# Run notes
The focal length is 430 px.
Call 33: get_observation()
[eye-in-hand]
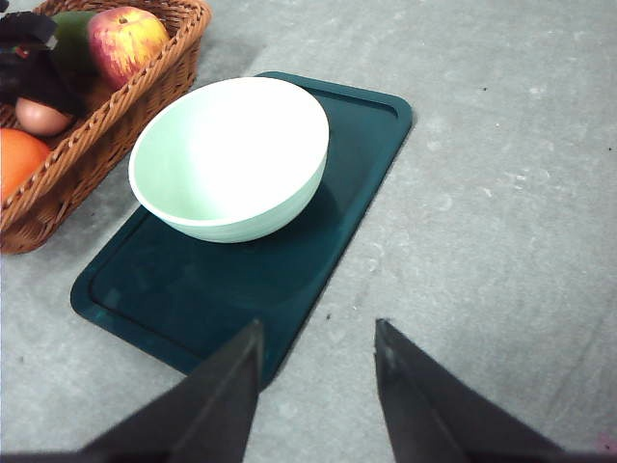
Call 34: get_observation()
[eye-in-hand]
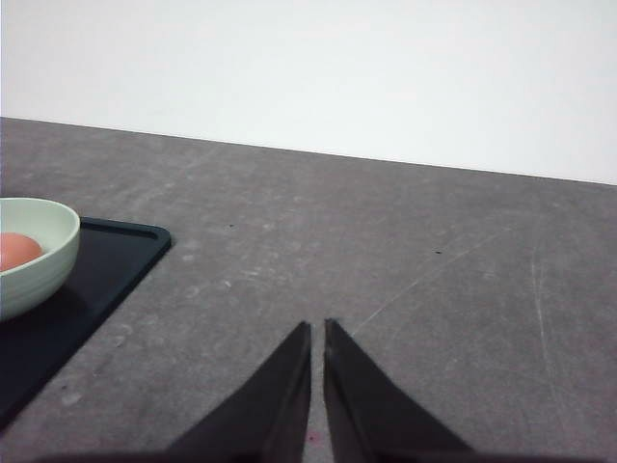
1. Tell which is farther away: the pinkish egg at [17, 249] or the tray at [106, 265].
From the camera's viewpoint, the farther of the pinkish egg at [17, 249] and the tray at [106, 265] is the tray.
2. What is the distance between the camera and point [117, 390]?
From the lens, point [117, 390] is about 277 millimeters away.
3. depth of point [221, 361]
Looking through the camera, point [221, 361] is about 304 millimeters away.
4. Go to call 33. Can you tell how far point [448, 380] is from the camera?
The depth of point [448, 380] is 89 millimeters.
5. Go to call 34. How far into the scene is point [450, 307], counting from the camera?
The distance from the camera to point [450, 307] is 378 millimeters.
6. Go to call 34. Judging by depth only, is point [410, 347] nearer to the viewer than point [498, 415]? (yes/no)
No
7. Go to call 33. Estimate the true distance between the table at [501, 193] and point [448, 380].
The direct distance between the table at [501, 193] and point [448, 380] works out to 251 millimeters.
